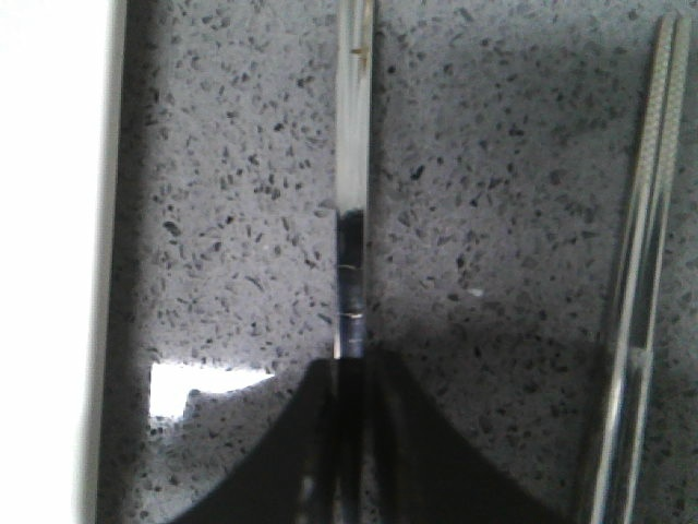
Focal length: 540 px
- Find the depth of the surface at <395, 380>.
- 10 centimeters.
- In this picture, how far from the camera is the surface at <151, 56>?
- 13 centimeters.
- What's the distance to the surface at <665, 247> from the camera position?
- 12 centimeters.
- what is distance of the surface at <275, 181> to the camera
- 13 centimeters.
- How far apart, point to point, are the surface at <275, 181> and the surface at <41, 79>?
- 6 centimeters.
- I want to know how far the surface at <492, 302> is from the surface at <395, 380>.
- 4 centimeters.
